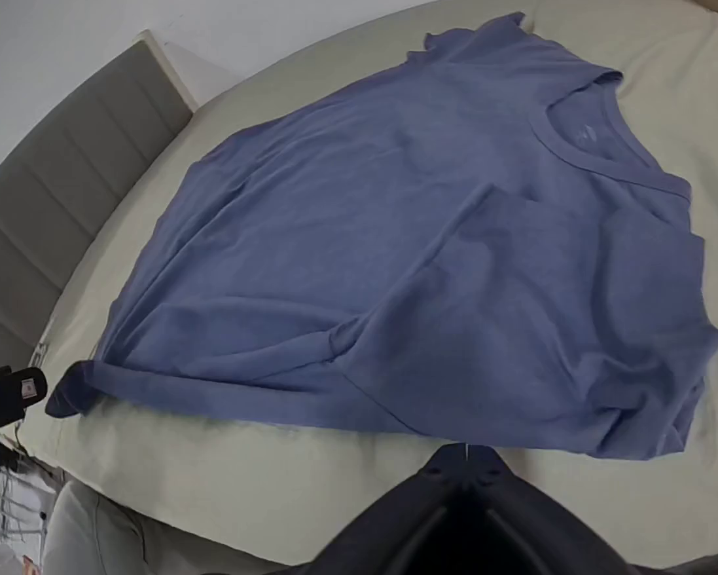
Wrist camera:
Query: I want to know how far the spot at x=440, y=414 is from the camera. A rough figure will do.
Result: about 18 centimetres
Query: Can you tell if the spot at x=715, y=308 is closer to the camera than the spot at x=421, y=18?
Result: yes
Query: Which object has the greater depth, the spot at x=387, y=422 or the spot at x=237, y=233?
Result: the spot at x=237, y=233
